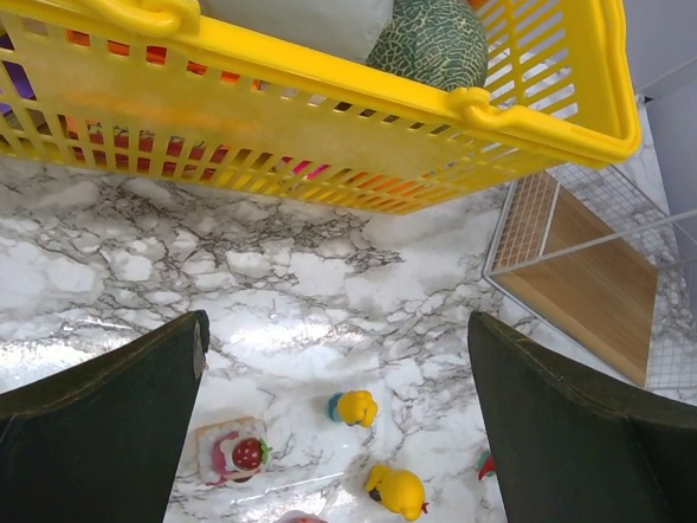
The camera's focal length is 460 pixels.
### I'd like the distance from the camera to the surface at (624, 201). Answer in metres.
Roughly 0.712 metres from the viewpoint.

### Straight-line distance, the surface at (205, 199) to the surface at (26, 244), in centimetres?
I'd say 13.6 centimetres.

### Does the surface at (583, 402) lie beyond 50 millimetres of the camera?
yes

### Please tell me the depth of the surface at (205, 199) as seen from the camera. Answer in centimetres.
The surface at (205, 199) sits about 40.8 centimetres away.

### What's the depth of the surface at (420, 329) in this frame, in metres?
It's roughly 0.482 metres from the lens.

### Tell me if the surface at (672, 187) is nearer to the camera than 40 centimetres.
no

